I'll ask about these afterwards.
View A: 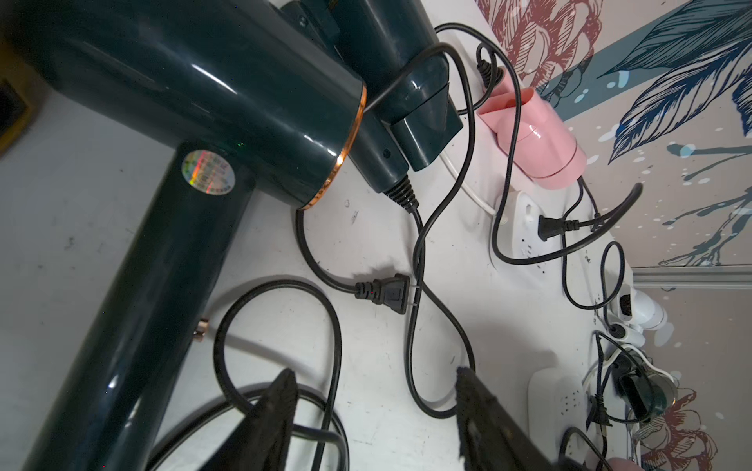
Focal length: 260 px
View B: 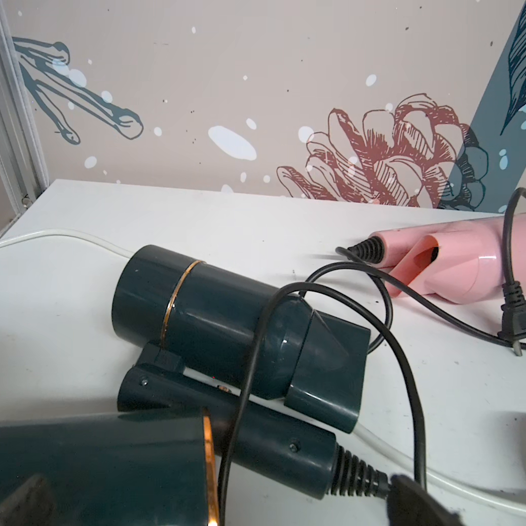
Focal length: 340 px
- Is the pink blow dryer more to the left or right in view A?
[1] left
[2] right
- [2] right
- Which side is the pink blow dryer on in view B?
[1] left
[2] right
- [2] right
